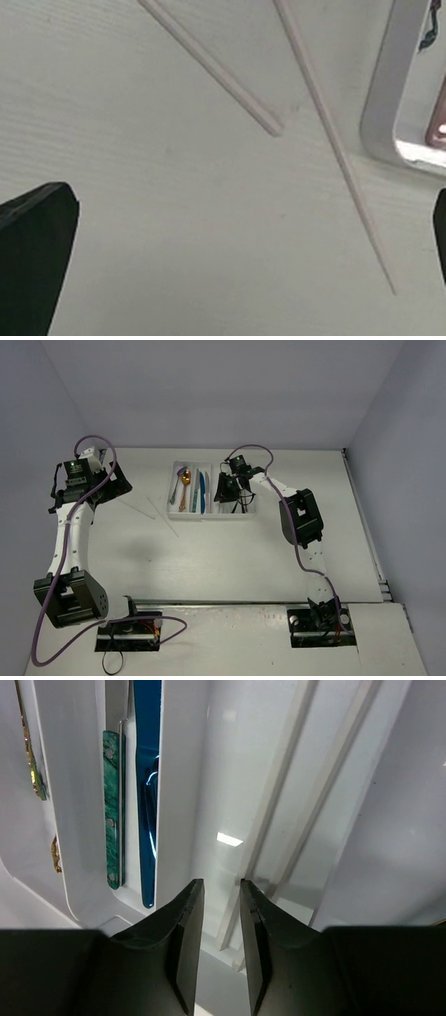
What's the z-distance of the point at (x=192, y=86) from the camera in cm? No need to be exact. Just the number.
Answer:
35
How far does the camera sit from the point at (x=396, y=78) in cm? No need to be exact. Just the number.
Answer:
35
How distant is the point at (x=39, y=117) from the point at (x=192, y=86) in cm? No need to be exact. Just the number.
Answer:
8
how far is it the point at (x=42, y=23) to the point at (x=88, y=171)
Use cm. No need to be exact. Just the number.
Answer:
8
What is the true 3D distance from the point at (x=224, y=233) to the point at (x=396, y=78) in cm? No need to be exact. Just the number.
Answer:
13
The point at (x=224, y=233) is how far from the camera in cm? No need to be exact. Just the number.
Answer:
36
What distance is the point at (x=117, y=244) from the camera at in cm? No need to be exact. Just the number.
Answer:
35
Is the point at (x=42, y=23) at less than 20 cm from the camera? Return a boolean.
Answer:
False
